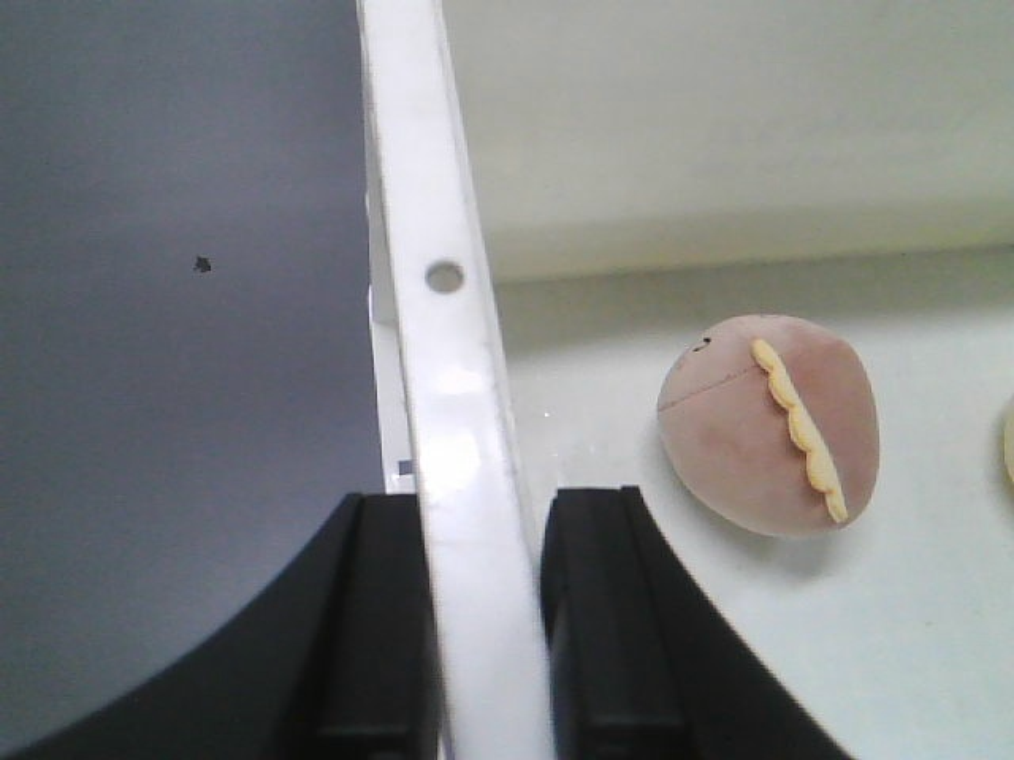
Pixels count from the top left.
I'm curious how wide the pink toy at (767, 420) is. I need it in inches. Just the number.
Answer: 3.1
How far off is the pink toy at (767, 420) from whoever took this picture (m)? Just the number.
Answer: 0.283
